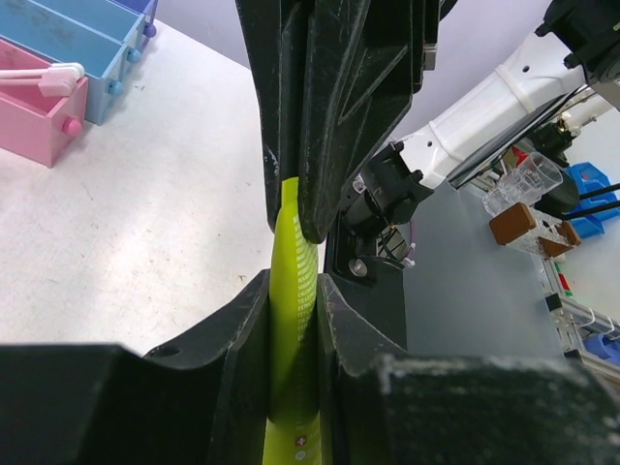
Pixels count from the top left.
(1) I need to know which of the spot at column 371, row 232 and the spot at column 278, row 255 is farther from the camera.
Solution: spot at column 371, row 232
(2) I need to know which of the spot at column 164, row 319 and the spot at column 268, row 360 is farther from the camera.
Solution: spot at column 164, row 319
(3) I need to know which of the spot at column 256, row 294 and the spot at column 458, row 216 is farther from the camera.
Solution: spot at column 458, row 216
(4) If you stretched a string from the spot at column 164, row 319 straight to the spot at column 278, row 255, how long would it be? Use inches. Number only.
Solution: 12.0
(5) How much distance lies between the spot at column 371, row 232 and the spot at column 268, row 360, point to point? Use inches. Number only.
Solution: 18.1
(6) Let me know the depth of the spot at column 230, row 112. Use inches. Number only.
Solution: 23.5
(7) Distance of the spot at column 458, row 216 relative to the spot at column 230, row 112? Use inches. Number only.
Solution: 19.4
